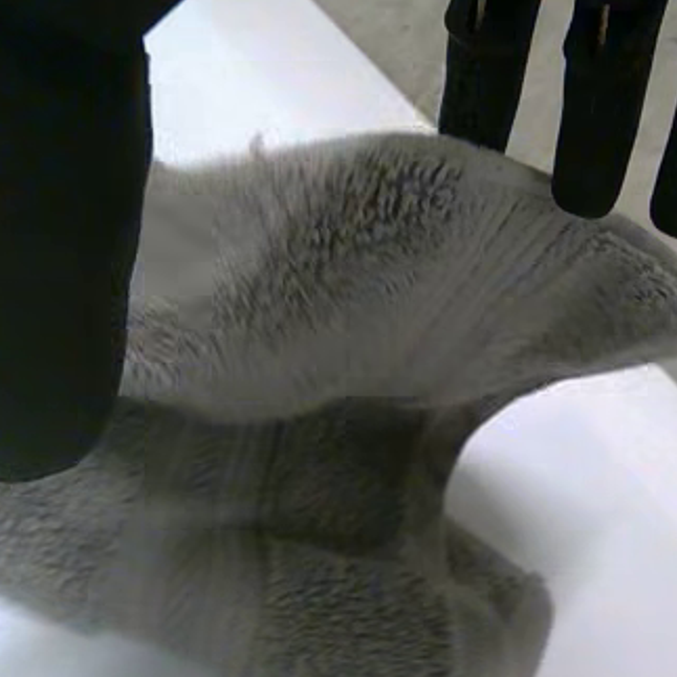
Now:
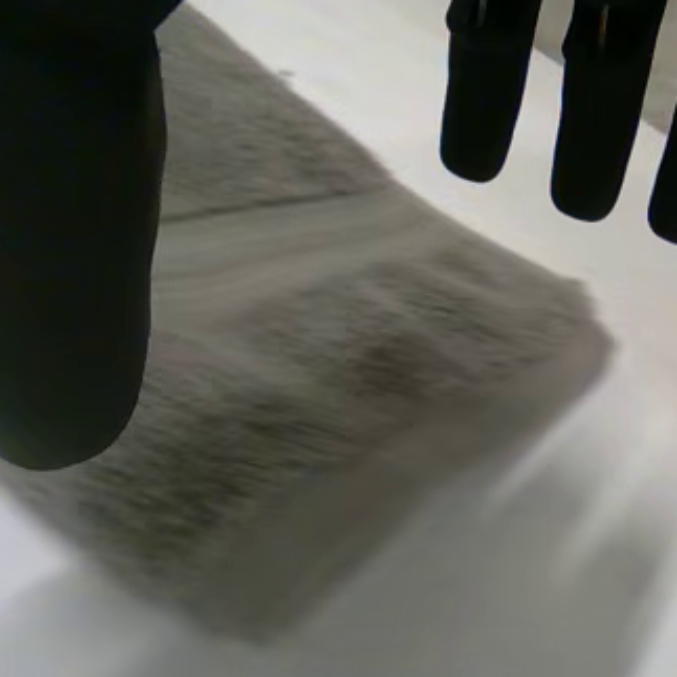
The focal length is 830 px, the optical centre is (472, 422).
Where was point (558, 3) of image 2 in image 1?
hidden
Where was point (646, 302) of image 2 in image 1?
[559, 671]
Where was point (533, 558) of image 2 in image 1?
out of view
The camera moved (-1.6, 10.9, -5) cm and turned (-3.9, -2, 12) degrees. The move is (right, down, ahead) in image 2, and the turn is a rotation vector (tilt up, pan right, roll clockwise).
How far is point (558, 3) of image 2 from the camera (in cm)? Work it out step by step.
In image 1: hidden, so can't triangulate
Depth by eye ≈ 64.2 cm
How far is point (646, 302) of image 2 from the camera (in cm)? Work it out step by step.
In image 1: (559, 671)
Lens distortion: small
Corrected for the turn = (559, 671) rotated by (3.9, 2, -12) degrees = (630, 586)
Shift in y = 586 - 302 = 284 px
Pixels from centre = 586 - 422 = 164 px
Depth = (focal length * move down - pixels from centre * move ahead) / shift = (830 * 10.9 - 164 * (-5)) / 284 = (9047 - (-820)) / 284 = 9867 / 284 = 34.7 cm
